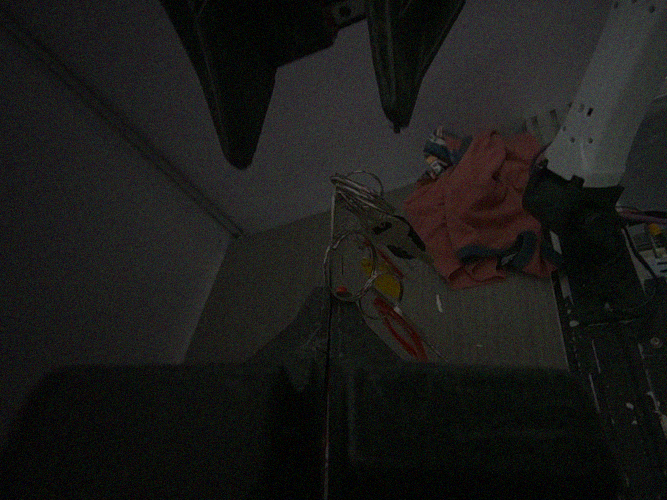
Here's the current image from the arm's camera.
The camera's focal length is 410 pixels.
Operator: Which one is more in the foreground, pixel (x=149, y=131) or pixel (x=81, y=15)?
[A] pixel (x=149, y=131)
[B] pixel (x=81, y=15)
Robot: B
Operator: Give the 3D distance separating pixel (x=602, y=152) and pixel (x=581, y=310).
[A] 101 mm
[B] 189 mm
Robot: B
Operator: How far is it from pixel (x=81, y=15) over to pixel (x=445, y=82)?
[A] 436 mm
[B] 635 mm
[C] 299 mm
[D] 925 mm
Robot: B
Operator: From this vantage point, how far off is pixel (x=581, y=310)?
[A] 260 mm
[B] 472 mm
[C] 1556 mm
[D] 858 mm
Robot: B
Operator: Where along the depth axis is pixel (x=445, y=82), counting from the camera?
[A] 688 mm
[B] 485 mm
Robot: A
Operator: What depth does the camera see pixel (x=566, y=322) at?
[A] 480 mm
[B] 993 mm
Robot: A
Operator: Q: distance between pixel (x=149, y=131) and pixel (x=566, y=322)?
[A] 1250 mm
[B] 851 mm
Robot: B
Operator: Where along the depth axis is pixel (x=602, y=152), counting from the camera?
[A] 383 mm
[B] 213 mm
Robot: A
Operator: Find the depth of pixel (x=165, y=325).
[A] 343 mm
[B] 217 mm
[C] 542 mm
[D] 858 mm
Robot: D
